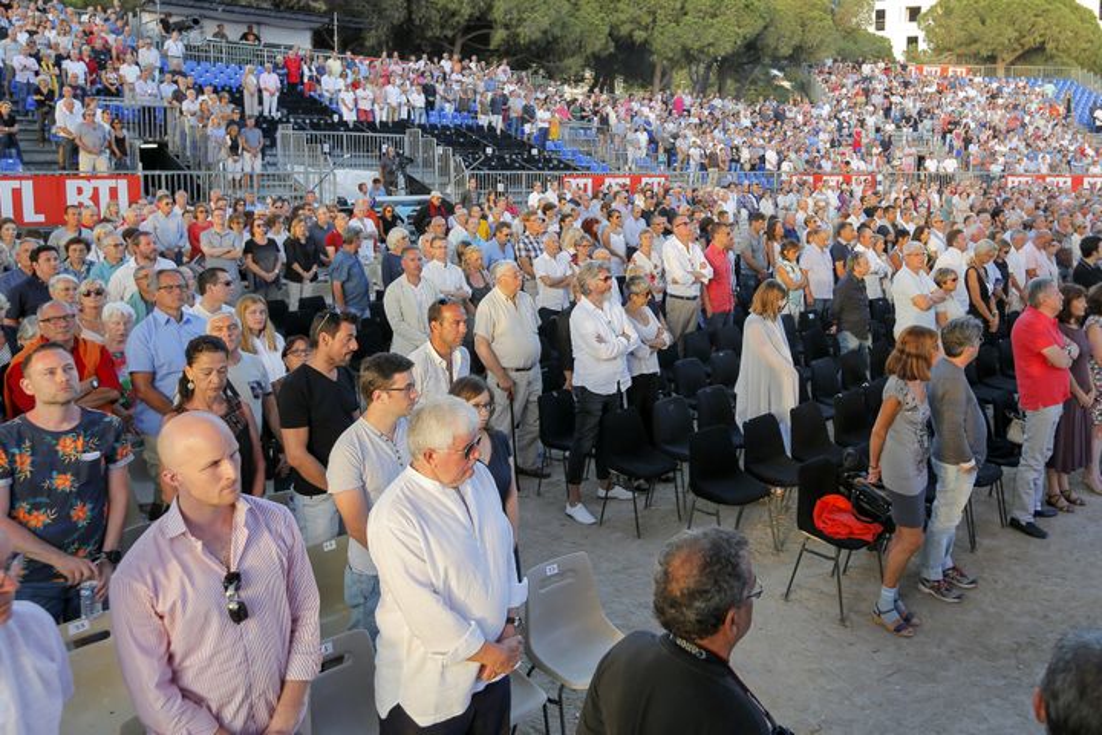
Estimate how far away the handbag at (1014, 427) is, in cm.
733.2
